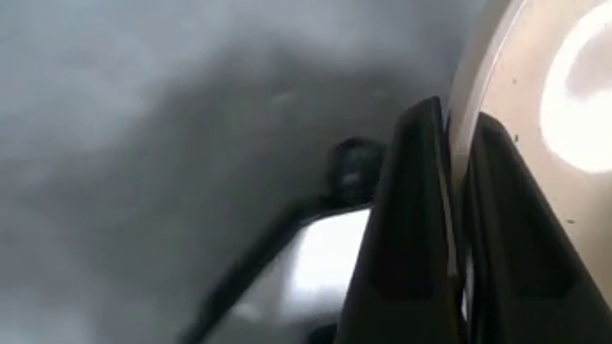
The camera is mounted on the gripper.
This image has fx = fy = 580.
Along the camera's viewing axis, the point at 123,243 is 27.3 inches out.
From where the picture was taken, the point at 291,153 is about 27.6 inches away.
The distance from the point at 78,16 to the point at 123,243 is 9.7 inches.
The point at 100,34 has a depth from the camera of 24.9 inches.
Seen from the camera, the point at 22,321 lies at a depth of 27.5 inches.
